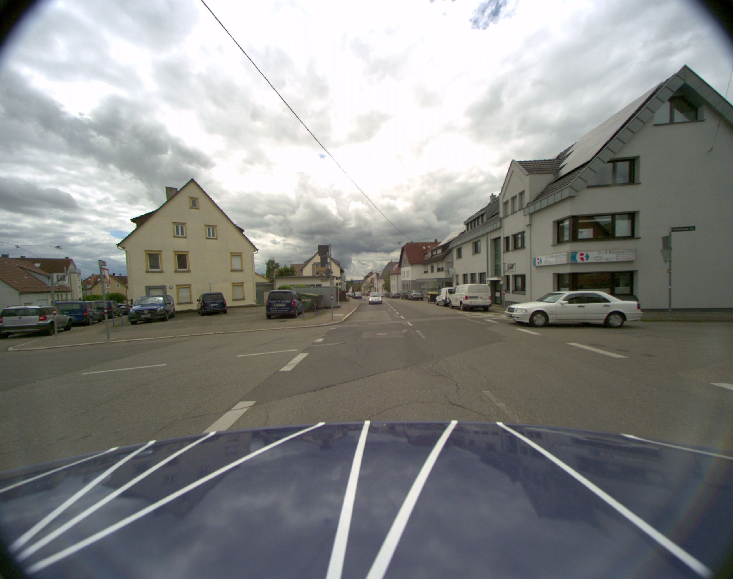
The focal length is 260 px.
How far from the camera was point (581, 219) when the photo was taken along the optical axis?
1373 cm

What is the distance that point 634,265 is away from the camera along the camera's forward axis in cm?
1317

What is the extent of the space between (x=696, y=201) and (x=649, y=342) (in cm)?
1181

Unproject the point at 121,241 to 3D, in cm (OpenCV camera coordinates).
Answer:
(-2029, -415, 2119)

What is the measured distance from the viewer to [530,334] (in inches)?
339

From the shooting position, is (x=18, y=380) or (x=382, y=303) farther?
(x=382, y=303)

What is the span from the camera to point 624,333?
860 centimetres

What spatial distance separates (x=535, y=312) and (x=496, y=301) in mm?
13963

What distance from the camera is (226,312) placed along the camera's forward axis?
20.8 m

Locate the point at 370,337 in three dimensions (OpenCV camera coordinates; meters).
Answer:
(0.09, 1.67, 9.52)

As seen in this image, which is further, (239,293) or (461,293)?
(239,293)

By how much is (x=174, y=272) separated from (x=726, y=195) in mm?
36775

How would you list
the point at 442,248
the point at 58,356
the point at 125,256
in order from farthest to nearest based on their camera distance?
the point at 442,248, the point at 125,256, the point at 58,356

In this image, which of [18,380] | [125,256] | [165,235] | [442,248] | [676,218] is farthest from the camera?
[442,248]

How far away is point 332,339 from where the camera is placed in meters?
9.24

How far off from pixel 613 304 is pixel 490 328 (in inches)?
181

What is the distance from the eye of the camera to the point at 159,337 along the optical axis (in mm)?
11170

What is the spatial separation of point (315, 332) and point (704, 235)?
64.1 feet

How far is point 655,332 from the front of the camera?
8755 mm

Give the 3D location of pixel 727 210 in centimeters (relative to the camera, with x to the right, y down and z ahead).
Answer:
(1745, -397, 1249)

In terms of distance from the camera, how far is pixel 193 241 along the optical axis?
2420 centimetres

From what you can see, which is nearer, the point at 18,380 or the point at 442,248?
the point at 18,380

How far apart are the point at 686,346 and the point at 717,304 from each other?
11.0 m
